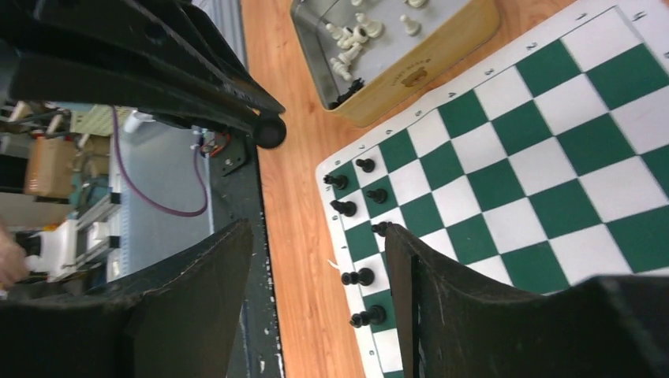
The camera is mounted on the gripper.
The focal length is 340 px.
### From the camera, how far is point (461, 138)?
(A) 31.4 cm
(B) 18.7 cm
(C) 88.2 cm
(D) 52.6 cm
(A) 31.4 cm

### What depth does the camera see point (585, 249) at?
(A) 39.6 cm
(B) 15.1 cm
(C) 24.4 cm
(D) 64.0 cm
(C) 24.4 cm

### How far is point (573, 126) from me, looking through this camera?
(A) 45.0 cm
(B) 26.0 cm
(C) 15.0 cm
(B) 26.0 cm

